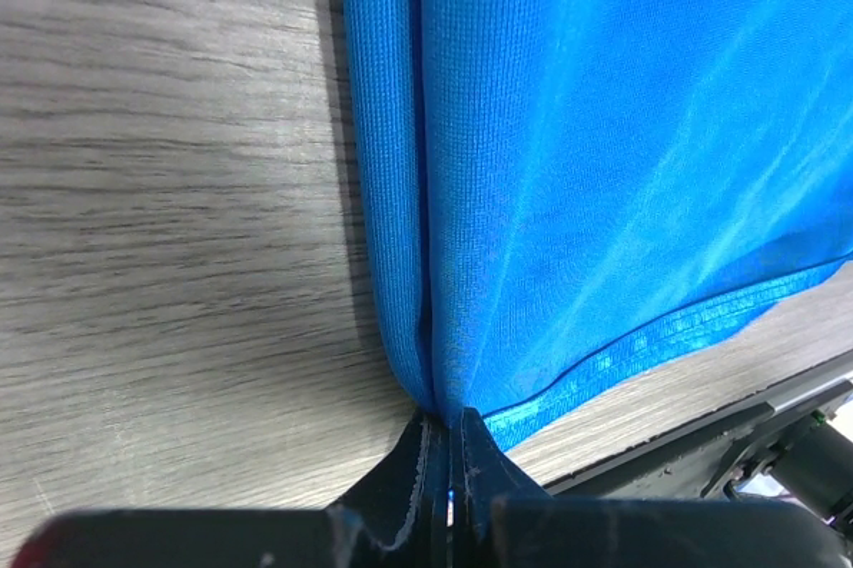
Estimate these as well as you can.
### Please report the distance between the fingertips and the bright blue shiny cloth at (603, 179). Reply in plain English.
7.0 centimetres, roughly.

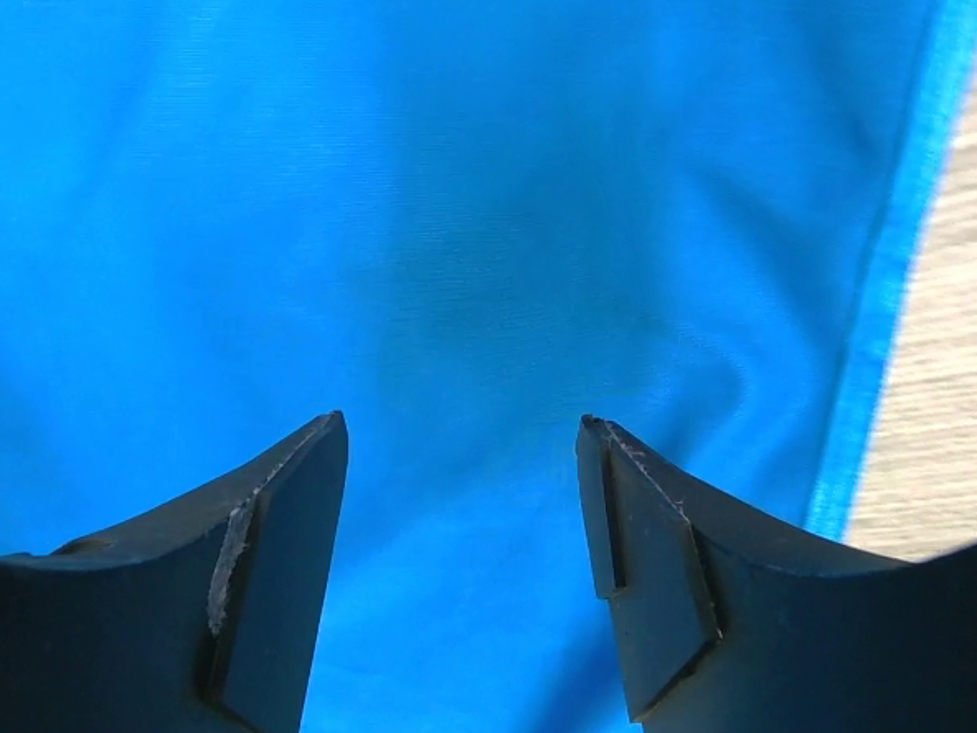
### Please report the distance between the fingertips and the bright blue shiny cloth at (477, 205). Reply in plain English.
5.6 centimetres, roughly.

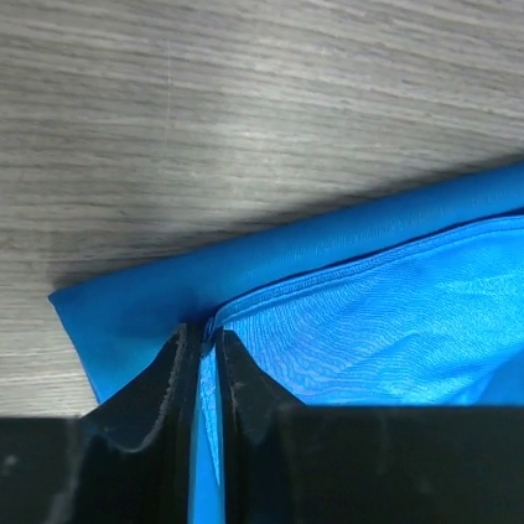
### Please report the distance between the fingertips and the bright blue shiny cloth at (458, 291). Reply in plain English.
10.4 centimetres, roughly.

